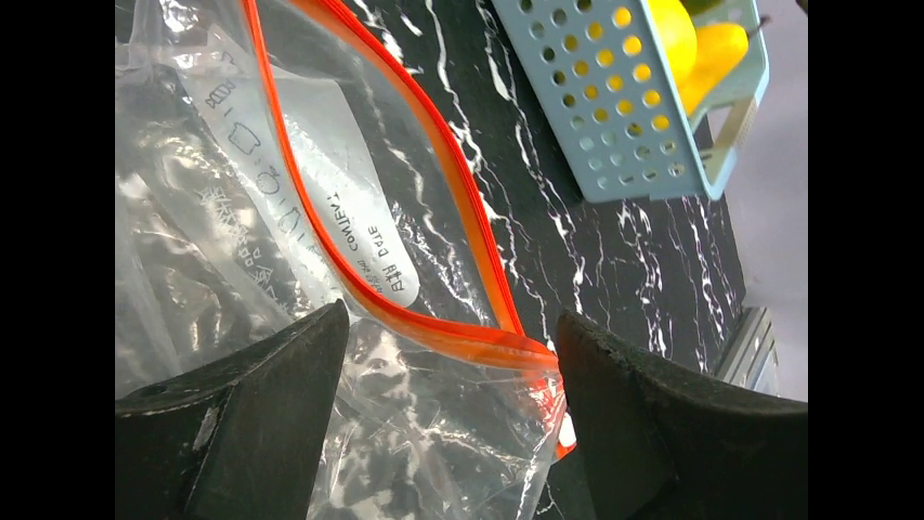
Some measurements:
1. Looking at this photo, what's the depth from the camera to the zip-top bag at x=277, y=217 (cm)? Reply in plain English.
I'd estimate 16 cm.
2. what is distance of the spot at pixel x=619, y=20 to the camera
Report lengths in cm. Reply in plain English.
It's roughly 21 cm from the lens.
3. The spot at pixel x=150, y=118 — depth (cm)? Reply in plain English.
Around 14 cm.
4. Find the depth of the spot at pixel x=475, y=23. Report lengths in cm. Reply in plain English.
Roughly 24 cm from the viewpoint.
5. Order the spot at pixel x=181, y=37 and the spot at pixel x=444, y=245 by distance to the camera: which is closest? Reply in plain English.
the spot at pixel x=181, y=37
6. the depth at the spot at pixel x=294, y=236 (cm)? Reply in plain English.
Looks like 17 cm.
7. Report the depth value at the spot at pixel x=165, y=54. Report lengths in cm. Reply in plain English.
Roughly 14 cm.
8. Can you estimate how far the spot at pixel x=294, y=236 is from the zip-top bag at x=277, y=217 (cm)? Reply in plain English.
About 1 cm apart.
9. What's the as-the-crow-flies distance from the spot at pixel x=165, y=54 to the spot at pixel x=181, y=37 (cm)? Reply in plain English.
1 cm
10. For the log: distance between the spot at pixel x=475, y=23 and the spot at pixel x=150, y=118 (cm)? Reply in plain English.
roughly 18 cm
